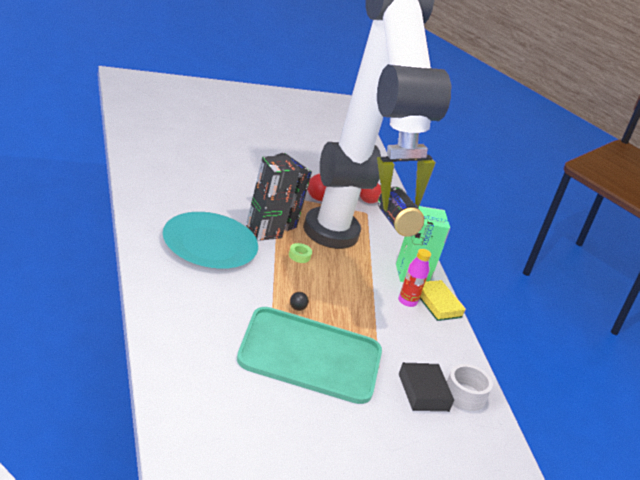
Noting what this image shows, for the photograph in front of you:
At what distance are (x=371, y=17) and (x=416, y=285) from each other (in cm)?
60.9

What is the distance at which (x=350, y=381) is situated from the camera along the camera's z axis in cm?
229.2

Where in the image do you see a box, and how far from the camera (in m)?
(426,387), 2.284 m

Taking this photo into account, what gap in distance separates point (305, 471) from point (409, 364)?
0.388 meters

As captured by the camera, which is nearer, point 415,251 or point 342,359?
point 342,359

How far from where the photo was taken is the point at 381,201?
2382 mm

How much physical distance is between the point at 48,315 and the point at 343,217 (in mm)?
1031

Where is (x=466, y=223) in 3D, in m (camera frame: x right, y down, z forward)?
(0.554, -0.062, 4.195)

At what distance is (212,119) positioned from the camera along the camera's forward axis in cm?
307.9

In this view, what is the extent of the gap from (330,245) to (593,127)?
2.867 meters

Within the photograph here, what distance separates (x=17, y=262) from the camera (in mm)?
3369

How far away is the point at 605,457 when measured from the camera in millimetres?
3269

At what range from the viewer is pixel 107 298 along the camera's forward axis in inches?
131.10

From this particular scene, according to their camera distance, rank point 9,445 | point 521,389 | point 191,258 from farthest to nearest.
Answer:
point 521,389
point 9,445
point 191,258

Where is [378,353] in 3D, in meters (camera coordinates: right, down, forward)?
(0.125, 0.243, 2.373)

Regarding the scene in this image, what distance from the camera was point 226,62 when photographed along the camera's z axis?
4.846 meters

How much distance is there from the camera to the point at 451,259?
3.962 m

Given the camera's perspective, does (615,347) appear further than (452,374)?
Yes
